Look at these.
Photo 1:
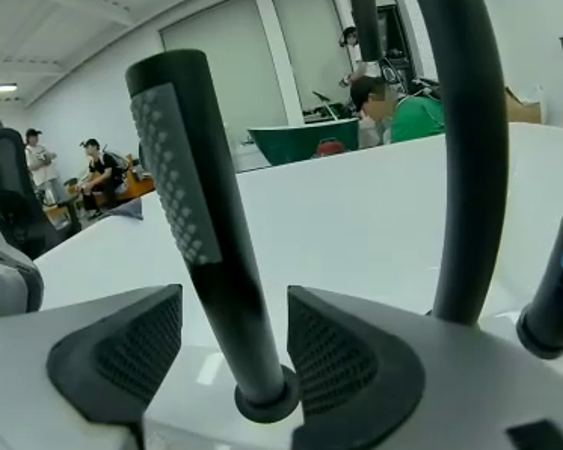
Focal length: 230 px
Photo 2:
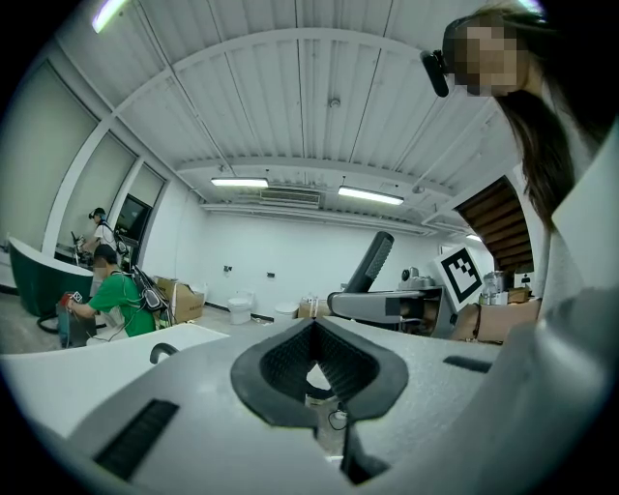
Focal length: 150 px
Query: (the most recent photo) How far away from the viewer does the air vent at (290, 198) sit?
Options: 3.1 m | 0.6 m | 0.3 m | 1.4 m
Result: 3.1 m
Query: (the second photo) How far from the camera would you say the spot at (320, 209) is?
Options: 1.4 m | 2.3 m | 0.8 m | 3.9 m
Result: 3.9 m
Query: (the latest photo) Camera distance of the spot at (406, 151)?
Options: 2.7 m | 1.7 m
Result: 1.7 m
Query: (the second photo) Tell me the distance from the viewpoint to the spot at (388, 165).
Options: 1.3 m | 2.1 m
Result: 2.1 m
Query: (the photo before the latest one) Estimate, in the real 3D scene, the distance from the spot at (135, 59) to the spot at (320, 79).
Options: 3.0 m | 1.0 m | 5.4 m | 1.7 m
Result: 3.0 m
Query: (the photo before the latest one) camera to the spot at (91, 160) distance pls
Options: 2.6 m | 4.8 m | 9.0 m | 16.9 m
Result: 2.6 m
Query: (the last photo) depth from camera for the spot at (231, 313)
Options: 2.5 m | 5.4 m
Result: 2.5 m
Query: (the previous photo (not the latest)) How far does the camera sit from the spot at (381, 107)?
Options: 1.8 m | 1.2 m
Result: 1.2 m
